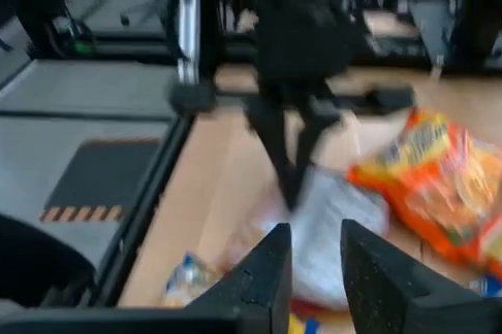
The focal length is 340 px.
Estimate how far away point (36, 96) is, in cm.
177.0
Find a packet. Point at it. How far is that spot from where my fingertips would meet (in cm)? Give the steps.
Where the fingertips would meet: pixel (312, 242), depth ≈ 10.9 cm
Packet: pixel (437, 173), depth ≈ 27.9 cm
Ahead = object depth - fingertip depth = 27.9 - 10.9 = 17.0 cm
Right of the fingertips ≈ 12.1 cm
Down from the fingertips ≈ -2.8 cm
Straight-line distance = √(ahead² + right² + down²) = √(17.0² + 12.1² + (-2.8)²) = 21.1 cm
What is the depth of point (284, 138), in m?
0.242
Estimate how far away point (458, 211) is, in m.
0.260
